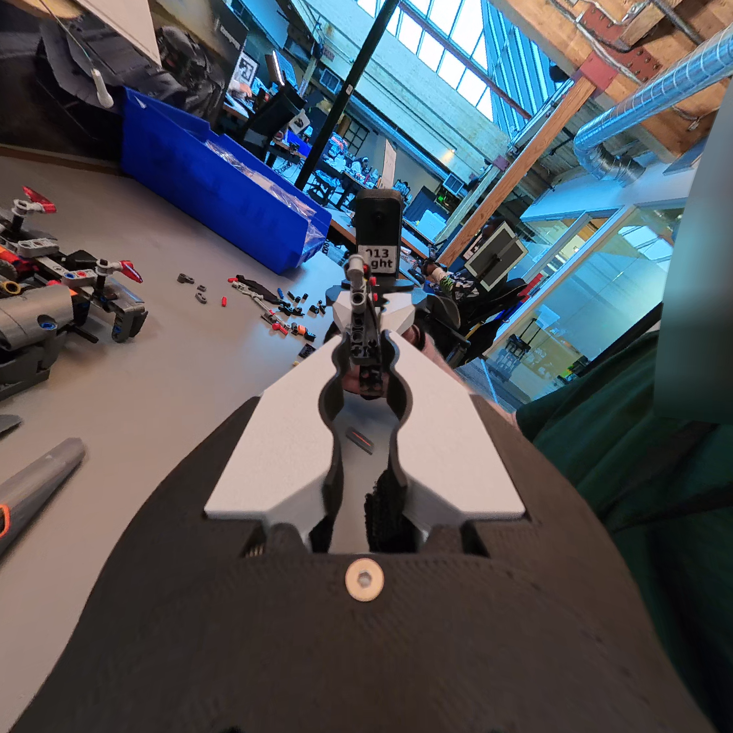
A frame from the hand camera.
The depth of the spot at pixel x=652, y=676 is 4 cm.
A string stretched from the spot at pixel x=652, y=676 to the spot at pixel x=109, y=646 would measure 8 cm.
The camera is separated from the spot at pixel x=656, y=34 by 282 cm.
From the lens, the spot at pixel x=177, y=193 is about 46 cm away.
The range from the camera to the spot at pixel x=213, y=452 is 8 cm.
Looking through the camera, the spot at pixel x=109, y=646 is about 5 cm away.
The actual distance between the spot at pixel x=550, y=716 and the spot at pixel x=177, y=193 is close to 61 cm.
